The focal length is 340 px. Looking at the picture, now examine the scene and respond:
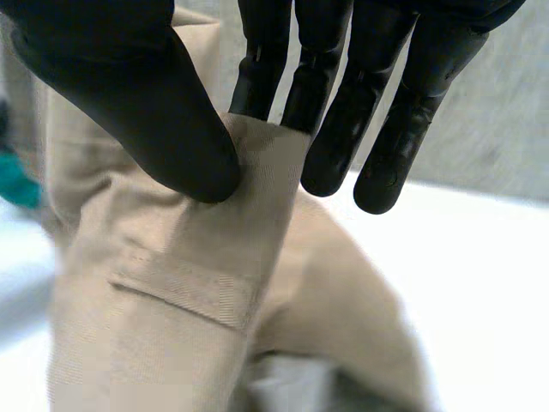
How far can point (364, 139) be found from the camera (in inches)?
27.50

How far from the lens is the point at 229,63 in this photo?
786 mm

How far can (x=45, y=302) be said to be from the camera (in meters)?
0.34

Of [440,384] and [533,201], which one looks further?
[533,201]

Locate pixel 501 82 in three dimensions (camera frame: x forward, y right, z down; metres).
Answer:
(0.555, 0.381, -0.200)

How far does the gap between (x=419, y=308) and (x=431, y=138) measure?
413 millimetres

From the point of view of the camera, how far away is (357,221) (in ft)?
1.62

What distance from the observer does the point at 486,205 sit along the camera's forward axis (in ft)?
1.89

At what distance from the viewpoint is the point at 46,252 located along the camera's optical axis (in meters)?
0.40

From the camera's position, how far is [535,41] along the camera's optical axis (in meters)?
0.52

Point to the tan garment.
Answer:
(171, 291)

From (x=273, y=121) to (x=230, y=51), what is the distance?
18.9 centimetres

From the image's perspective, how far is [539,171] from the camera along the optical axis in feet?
1.88

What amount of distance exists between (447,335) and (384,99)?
48.0cm

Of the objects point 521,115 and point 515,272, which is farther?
point 521,115

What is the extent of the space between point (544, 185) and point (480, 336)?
427 mm

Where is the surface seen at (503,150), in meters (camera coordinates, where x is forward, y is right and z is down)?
(0.587, 0.407, -0.092)

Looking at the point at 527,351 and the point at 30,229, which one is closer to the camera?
the point at 527,351
